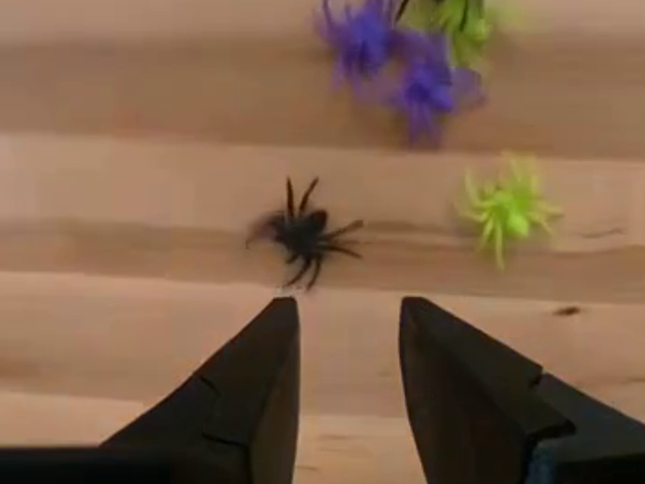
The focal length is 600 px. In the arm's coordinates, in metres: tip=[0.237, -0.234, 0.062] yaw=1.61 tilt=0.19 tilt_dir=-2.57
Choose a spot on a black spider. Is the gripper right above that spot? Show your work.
Black spider: pixel (303, 233)
Going straight down, the gripper lands at: (359, 233)
Error right in the picture ~ -0.018 m
Error up in the picture ~ 0.000 m
Picture right, in the arm's axes = (cos(yaw), sin(yaw)) = (cos(1.61), sin(1.61)) = (-0.039, 0.999)
Picture up, in the arm's axes = (-sin(yaw), cos(yaw)) = (-0.999, -0.039)
Move = error right * picture right + error up * picture up = -0.018 * (-0.039, 0.999) + 0.000 * (-0.999, -0.039) = (0.001, -0.018) m
Target = tip + move = (0.237, -0.234) + (0.001, -0.018) = (0.238, -0.252) m
Distance to move = sqrt(0.001**2 + (-0.018)**2) = 0.018 m
Lined up (within 0.02 m)? 0.018 < 0.02, so yes
